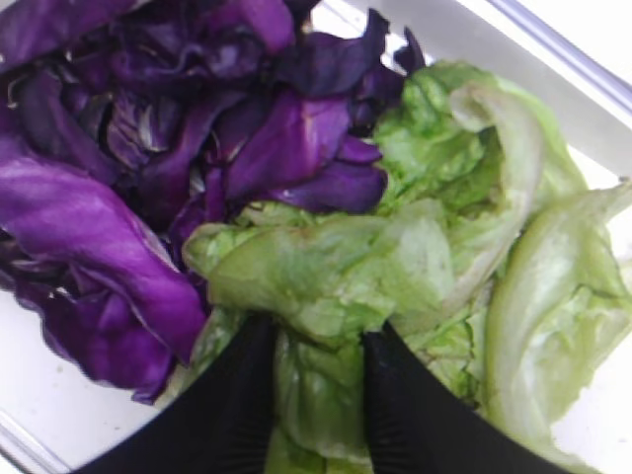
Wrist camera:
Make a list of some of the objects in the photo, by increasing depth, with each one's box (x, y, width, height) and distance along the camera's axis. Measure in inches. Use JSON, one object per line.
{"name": "purple cabbage leaf", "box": [0, 0, 146, 73], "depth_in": 4.6}
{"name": "purple cabbage leaf", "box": [226, 91, 124, 109], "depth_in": 4.7}
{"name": "purple cabbage leaf", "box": [276, 9, 113, 89], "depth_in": 4.7}
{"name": "purple cabbage leaf", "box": [269, 161, 118, 53], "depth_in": 4.9}
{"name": "purple cabbage leaf", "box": [16, 69, 102, 116], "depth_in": 4.9}
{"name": "purple cabbage leaf", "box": [0, 138, 205, 250], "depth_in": 5.0}
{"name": "purple cabbage leaf", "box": [394, 27, 33, 47], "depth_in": 5.0}
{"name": "purple cabbage leaf", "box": [139, 90, 105, 137], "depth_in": 5.1}

